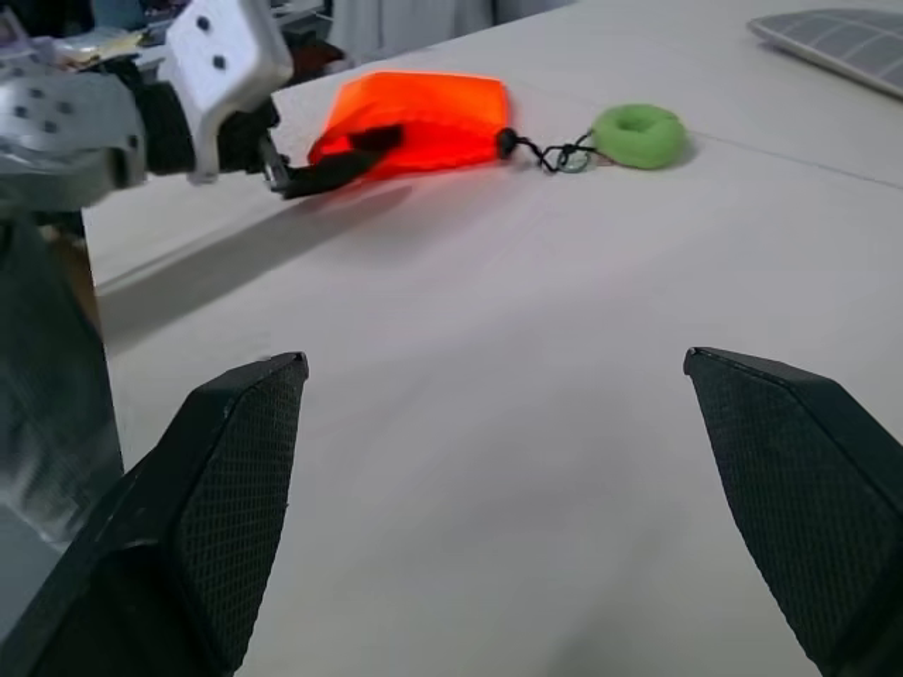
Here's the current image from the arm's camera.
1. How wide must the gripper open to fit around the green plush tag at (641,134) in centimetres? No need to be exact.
roughly 6 centimeters
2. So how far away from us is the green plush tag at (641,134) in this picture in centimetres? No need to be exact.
The camera is 35 centimeters from the green plush tag at (641,134).
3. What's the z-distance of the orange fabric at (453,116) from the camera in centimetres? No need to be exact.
The orange fabric at (453,116) sits about 40 centimeters away.
